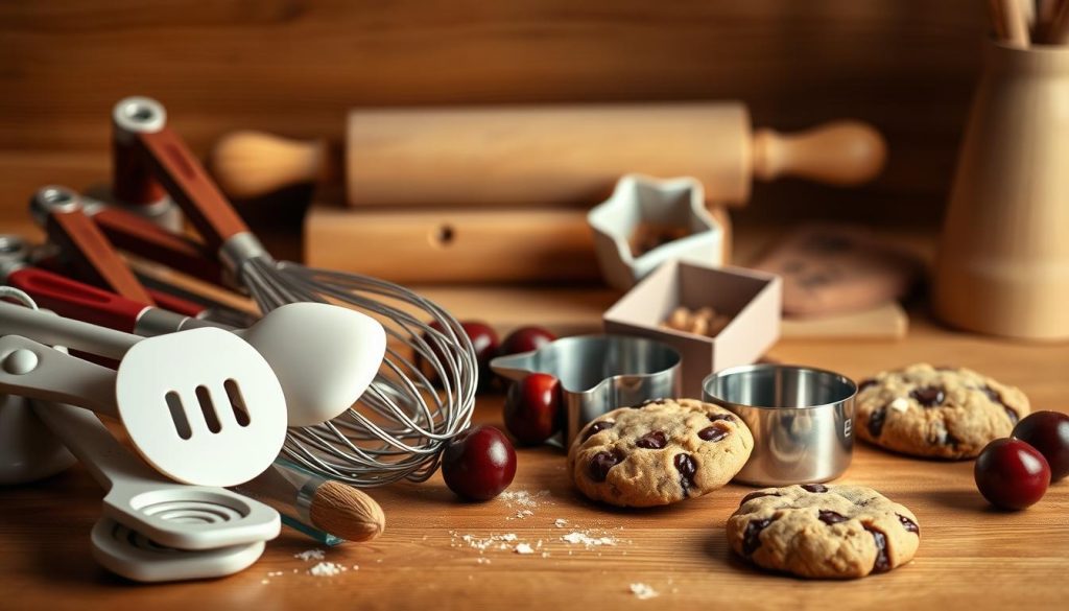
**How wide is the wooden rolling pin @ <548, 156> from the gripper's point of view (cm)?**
5.5

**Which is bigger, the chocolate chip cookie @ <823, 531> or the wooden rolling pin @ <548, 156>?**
wooden rolling pin

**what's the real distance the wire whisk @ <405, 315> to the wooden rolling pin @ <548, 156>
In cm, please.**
23.2

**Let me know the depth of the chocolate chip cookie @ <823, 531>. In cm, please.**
81.3

